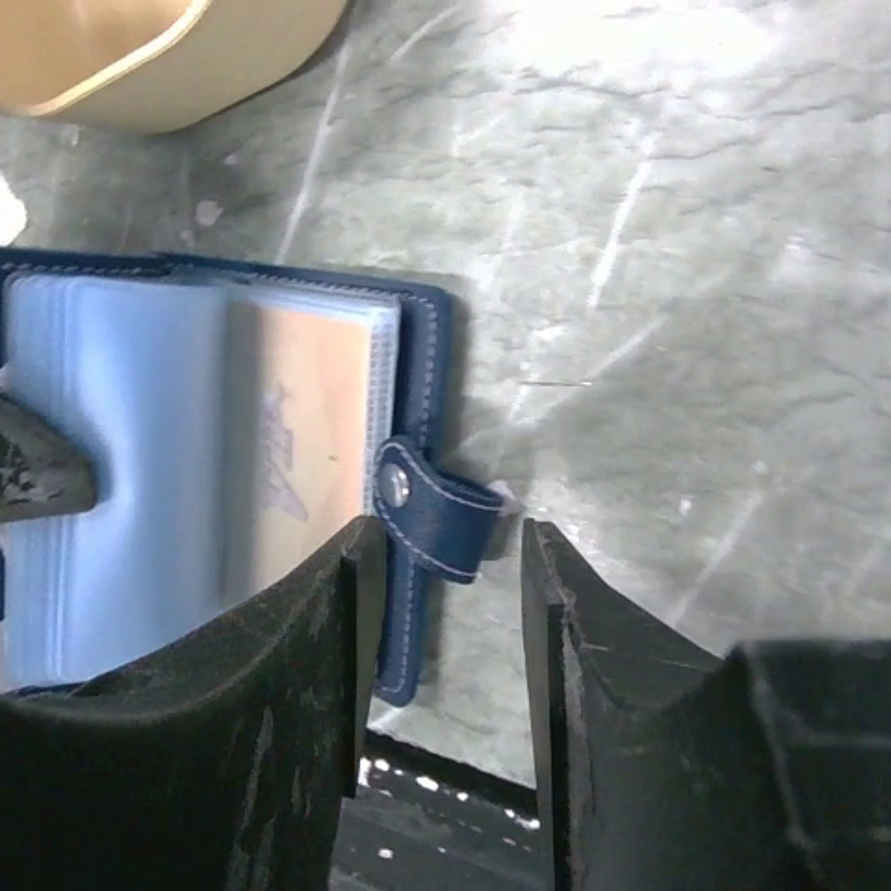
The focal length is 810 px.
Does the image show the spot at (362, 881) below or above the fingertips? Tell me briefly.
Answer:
In the image, the spot at (362, 881) is below the fingertips.
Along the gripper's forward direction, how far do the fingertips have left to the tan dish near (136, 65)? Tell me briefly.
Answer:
About 73 mm.
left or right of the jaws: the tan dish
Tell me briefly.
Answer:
The answer is left.
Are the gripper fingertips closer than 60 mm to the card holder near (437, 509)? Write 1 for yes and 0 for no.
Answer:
1
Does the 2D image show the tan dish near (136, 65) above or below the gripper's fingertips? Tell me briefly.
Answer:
In the 2D image, the tan dish near (136, 65) is above the gripper's fingertips.
